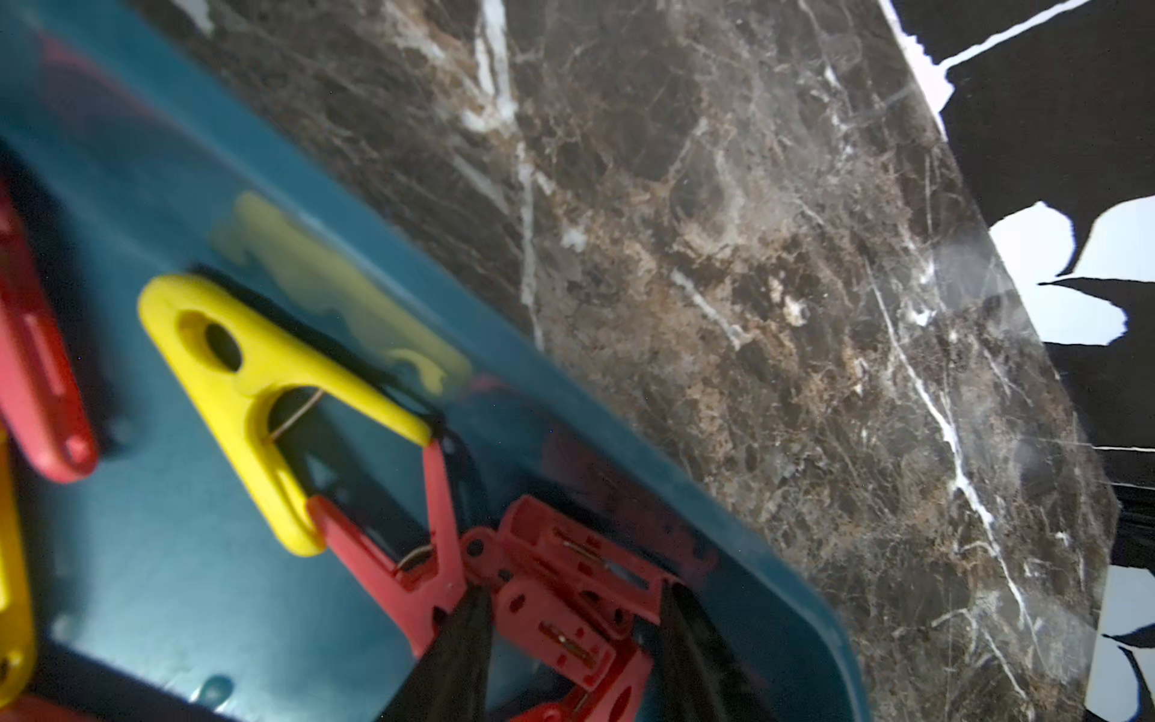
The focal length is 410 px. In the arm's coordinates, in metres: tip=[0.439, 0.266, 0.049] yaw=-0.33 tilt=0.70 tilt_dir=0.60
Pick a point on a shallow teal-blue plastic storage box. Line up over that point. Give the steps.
Shallow teal-blue plastic storage box: pixel (174, 592)
Going straight down, the gripper lands at: (560, 589)
Offset right in the picture ~ -0.079 m
Offset up in the picture ~ 0.007 m
Picture right, in the arm's axes = (cos(yaw), sin(yaw)) = (cos(-0.33), sin(-0.33)) = (0.946, -0.324)
Picture up, in the arm's axes = (-sin(yaw), cos(yaw)) = (0.324, 0.946)
Move = offset right * picture right + offset up * picture up = -0.079 * (0.946, -0.324) + 0.007 * (0.324, 0.946) = (-0.072, 0.032) m
Target = tip + move = (0.439, 0.266) + (-0.072, 0.032) = (0.367, 0.298) m
Distance to move = sqrt((-0.072)**2 + 0.032**2) = 0.079 m
Lined up before the move (within 0.02 m)? 0.079 >= 0.02, so no
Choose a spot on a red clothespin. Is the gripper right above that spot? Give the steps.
Red clothespin: pixel (418, 595)
Going straight down, the gripper lands at: (560, 589)
Offset right in the picture ~ -0.032 m
Offset up in the picture ~ 0.002 m
Picture right, in the arm's axes = (cos(yaw), sin(yaw)) = (cos(-0.33), sin(-0.33)) = (0.946, -0.324)
Picture up, in the arm's axes = (-sin(yaw), cos(yaw)) = (0.324, 0.946)
Move = offset right * picture right + offset up * picture up = -0.032 * (0.946, -0.324) + 0.002 * (0.324, 0.946) = (-0.030, 0.012) m
Target = tip + move = (0.439, 0.266) + (-0.030, 0.012) = (0.409, 0.278) m
Distance to move = sqrt((-0.030)**2 + 0.012**2) = 0.032 m
Lined up (within 0.02 m)? 0.032 >= 0.02, so no
